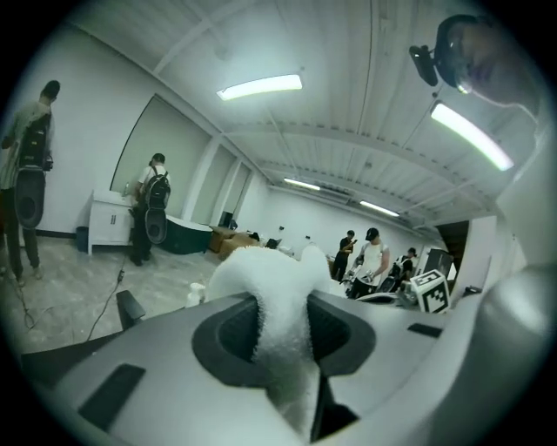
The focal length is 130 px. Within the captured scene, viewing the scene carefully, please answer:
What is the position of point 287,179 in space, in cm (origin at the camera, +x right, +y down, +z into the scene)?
(20.8, -145.9, 412.0)

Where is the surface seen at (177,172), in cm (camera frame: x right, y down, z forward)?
(-223.0, -111.4, 227.1)

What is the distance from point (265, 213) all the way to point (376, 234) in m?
4.115

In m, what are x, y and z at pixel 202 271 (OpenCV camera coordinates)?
(-1.377, 0.830, 2.020)

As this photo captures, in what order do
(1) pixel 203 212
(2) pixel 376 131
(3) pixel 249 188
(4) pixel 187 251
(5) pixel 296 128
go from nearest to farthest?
1. (2) pixel 376 131
2. (5) pixel 296 128
3. (4) pixel 187 251
4. (1) pixel 203 212
5. (3) pixel 249 188

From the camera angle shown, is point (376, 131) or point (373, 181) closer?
point (376, 131)

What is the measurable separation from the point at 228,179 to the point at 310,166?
236.7 cm

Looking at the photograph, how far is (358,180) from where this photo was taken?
3053 millimetres

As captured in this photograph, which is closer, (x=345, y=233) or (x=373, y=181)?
(x=373, y=181)

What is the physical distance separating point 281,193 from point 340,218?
8.132 feet

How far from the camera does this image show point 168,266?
1.656 meters

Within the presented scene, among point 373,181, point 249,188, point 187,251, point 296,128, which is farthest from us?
point 249,188

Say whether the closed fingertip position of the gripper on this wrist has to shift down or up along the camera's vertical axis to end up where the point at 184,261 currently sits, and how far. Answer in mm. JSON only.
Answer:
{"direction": "down", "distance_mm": 642}

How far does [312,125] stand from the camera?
73.88 inches

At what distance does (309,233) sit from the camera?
4.738m

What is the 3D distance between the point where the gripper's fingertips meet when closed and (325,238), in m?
4.773

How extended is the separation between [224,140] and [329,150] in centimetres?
256.9

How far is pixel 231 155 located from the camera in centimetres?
345.8

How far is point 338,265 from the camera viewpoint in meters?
3.597

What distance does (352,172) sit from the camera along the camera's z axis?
2.780 m

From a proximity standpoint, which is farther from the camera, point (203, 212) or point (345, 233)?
point (345, 233)

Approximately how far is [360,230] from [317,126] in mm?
3773

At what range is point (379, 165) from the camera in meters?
2.122

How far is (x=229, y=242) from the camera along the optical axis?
9.054 feet

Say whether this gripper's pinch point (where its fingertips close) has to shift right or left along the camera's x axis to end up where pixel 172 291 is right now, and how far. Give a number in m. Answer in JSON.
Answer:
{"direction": "left", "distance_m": 1.366}

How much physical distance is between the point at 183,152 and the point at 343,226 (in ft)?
16.881

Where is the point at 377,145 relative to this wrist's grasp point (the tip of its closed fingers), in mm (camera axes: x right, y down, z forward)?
(1417, -1227, 1408)
